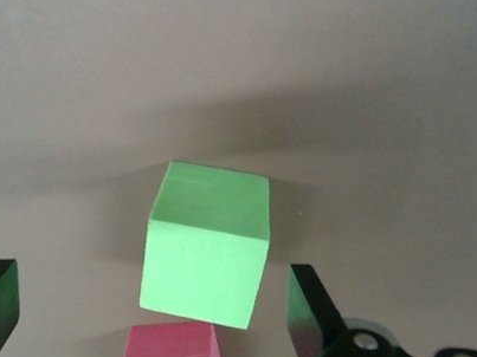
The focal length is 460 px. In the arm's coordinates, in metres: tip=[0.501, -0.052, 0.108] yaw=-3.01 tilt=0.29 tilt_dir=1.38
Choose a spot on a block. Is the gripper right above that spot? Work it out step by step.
Block: pixel (208, 227)
Going straight down, the gripper lands at: (182, 150)
Error right in the picture ≈ 0.018 m
Error up in the picture ≈ -0.015 m
Picture right, in the arm's axes = (cos(yaw), sin(yaw)) = (cos(-3.01), sin(-3.01)) = (-0.991, -0.131)
Picture up, in the arm's axes = (-sin(yaw), cos(yaw)) = (0.131, -0.991)
Move = error right · picture right + error up · picture up = 0.018 · (-0.991, -0.131) + (-0.015) · (0.131, -0.991) = (-0.020, 0.013) m
New position = tip + move = (0.501, -0.052) + (-0.020, 0.013) = (0.481, -0.039) m
Distance to move = √((-0.020)² + 0.013²) = 0.024 m
Lined up (within 0.02 m)? 0.024 ≥ 0.02, so no
